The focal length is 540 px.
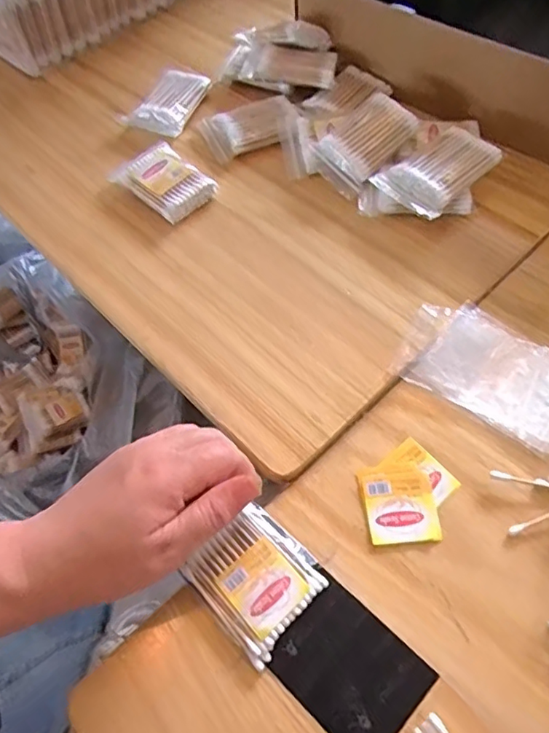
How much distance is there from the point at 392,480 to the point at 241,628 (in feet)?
0.415

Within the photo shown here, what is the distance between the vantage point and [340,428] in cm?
36.6

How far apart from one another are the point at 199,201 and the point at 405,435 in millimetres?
269

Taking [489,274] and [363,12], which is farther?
[363,12]

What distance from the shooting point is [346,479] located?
0.351 m

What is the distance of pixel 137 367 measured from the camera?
0.837 meters

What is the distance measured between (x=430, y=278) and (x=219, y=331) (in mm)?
170

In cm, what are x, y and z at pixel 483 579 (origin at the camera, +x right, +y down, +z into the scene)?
(12.2, 12.4, 31.6)

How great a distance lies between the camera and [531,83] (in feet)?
1.511

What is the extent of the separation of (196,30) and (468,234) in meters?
0.455

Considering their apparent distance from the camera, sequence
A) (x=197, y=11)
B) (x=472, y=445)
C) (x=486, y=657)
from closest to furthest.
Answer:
(x=486, y=657) < (x=472, y=445) < (x=197, y=11)

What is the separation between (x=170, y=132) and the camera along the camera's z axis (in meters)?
0.530

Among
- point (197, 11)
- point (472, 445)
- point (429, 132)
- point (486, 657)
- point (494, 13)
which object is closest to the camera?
point (486, 657)

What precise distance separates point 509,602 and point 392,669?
0.077 meters

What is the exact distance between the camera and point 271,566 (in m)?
0.317

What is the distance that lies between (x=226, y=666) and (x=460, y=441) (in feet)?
0.647

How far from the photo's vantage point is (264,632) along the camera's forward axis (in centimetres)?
29.8

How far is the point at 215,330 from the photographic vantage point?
1.345ft

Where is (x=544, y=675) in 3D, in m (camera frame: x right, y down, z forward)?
(0.144, 0.165, 0.289)

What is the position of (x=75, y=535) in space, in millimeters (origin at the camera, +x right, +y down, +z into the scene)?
(-97, 83, 265)

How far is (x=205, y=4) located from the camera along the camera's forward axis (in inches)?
26.64

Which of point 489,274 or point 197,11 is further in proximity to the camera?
point 197,11
